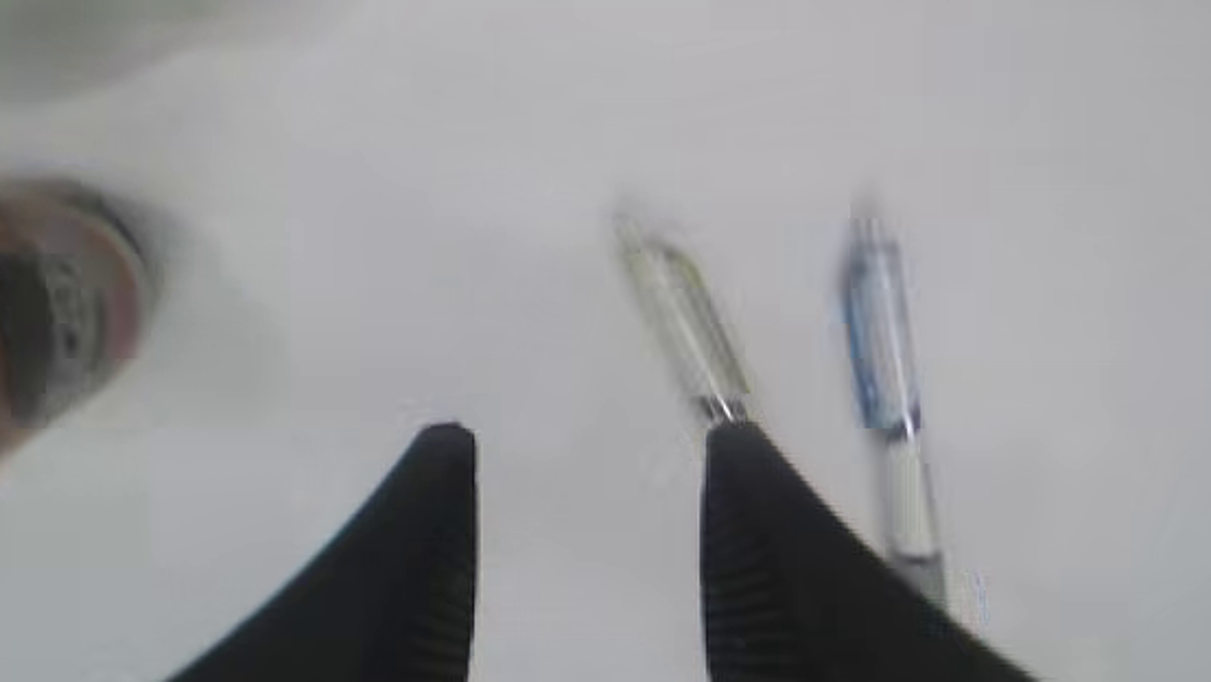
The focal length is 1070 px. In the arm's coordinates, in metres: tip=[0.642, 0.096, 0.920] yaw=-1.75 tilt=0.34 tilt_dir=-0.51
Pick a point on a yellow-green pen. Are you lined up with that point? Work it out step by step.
Yellow-green pen: at (680, 324)
Where the gripper would land: (513, 315)
Gap right in the picture ≈ 0.042 m
Gap up in the picture ≈ -0.002 m
Picture right, in the arm's axes = (cos(yaw), sin(yaw)) = (cos(-1.75), sin(-1.75)) = (-0.178, -0.984)
Picture up, in the arm's axes = (-sin(yaw), cos(yaw)) = (0.984, -0.178)
Move = gap right × picture right + gap up × picture up = 0.042 × (-0.178, -0.984) + (-0.002) × (0.984, -0.178) = (-0.009, -0.041) m
New position = tip + move = (0.642, 0.096) + (-0.009, -0.041) = (0.633, 0.055) m
Distance to move = √((-0.009)² + (-0.041)²) = 0.042 m
Lined up (within 0.02 m)? 0.042 ≥ 0.02, so no
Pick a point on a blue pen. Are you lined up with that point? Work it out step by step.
Blue pen: at (882, 353)
Where the gripper would land: (513, 315)
Gap right in the picture ≈ 0.095 m
Gap up in the picture ≈ -0.009 m
Picture right, in the arm's axes = (cos(yaw), sin(yaw)) = (cos(-1.75), sin(-1.75)) = (-0.178, -0.984)
Picture up, in the arm's axes = (-sin(yaw), cos(yaw)) = (0.984, -0.178)
Move = gap right × picture right + gap up × picture up = 0.095 × (-0.178, -0.984) + (-0.009) × (0.984, -0.178) = (-0.026, -0.092) m
New position = tip + move = (0.642, 0.096) + (-0.026, -0.092) = (0.616, 0.004) m
Distance to move = √((-0.026)² + (-0.092)²) = 0.096 m
Lined up (within 0.02 m)? 0.096 ≥ 0.02, so no
